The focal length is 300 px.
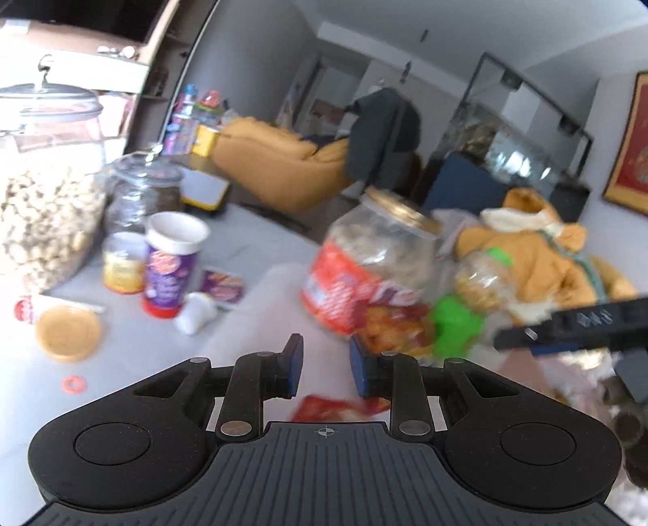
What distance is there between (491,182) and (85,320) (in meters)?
1.68

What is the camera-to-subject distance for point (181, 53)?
170.4 cm

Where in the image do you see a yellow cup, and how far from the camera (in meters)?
[121,263], 0.338 meters

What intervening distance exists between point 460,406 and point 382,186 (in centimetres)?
136.2

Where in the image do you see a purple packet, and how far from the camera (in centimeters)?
(222, 285), 47.0 centimeters

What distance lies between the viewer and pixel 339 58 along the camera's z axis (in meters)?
4.59

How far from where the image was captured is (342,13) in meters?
3.47

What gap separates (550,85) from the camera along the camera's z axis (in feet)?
6.26

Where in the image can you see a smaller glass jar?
(141,194)

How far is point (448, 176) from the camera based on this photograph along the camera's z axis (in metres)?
1.40

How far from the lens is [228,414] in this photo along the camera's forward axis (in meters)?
0.06

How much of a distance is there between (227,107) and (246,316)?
11.829 feet

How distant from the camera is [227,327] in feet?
0.77

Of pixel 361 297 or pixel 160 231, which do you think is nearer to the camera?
pixel 361 297

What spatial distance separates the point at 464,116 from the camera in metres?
1.42

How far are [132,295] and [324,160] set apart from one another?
3.846 feet

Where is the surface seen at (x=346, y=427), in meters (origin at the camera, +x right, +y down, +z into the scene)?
(0.005, 0.036, 0.061)

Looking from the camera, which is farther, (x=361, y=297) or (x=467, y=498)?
(x=361, y=297)

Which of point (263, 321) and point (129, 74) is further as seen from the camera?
point (129, 74)

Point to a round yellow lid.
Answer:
(67, 331)

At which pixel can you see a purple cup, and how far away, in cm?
(172, 263), 32.6 cm

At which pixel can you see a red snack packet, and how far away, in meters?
(332, 406), 0.197 meters

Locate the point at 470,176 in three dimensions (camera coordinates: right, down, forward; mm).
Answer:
(746, -464, 1377)
